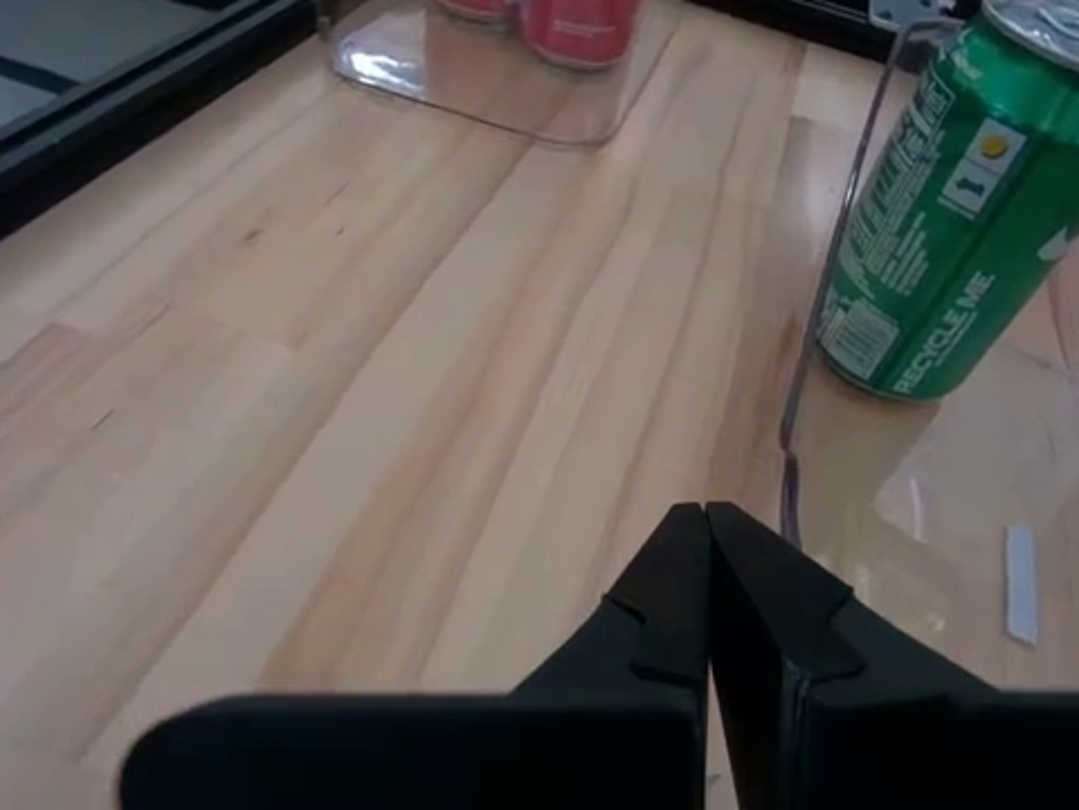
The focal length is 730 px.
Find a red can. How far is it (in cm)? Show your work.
Pixel: (569, 37)
Opposite edges: (522, 34), (630, 34)
Apparent size = 630 - 522 = 108 px
Physical size ~ 5.5 cm
Depth = focal length * physical size / apparent size = 730 * 5.5 / 108 = 37.2 cm
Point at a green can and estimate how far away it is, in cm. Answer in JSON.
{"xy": [1023, 133], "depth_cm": 19.5}
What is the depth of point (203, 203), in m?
0.276
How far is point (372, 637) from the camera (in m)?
0.186
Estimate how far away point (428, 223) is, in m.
0.295
